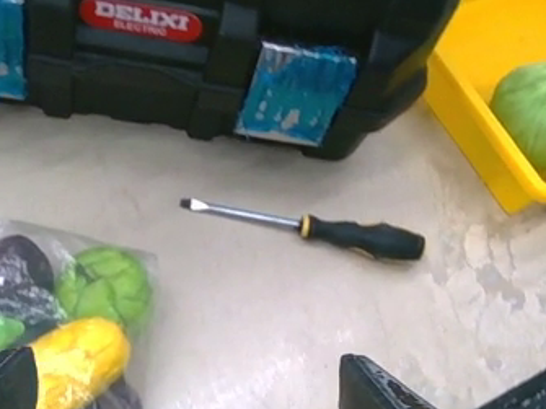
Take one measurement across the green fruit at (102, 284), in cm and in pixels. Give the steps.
Actual size ≈ 5.9 cm
Edge pixels: (61, 275), (150, 296)
Apparent size = √((150 − 61)² + (296 − 275)²) = 91 px
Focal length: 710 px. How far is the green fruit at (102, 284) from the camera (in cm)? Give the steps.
Depth = focal length × actual size ÷ apparent size = 710 × 5.9 ÷ 91 = 46.0 cm
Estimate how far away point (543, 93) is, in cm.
58.9
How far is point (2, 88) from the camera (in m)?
0.489
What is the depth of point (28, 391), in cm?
14.4
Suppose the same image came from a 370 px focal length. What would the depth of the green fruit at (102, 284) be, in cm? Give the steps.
Depth = focal length × actual size ÷ apparent size = 370 × 5.9 ÷ 91 = 24.0 cm
